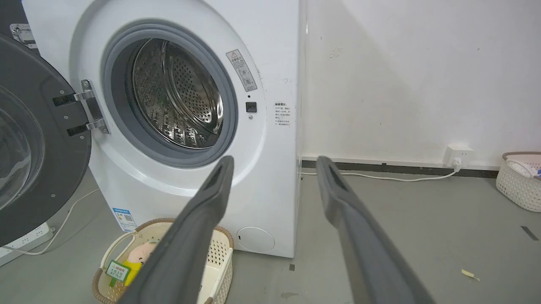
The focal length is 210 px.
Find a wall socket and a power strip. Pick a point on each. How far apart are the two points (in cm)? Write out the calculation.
Wall socket: pixel (459, 151), depth ≈ 85.4 cm
Power strip: pixel (40, 234), depth ≈ 72.2 cm
Offset across the image ≈ 169.1 cm
Depth offset = 85.4 − 72.2 = 13.2 cm
Straight-line distance = √(offset across the image² + depth offset²) = √(169.1² + 13.2²) = 169.6 cm
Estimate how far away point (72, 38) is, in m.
0.425
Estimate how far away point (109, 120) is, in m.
0.523
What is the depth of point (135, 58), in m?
0.492
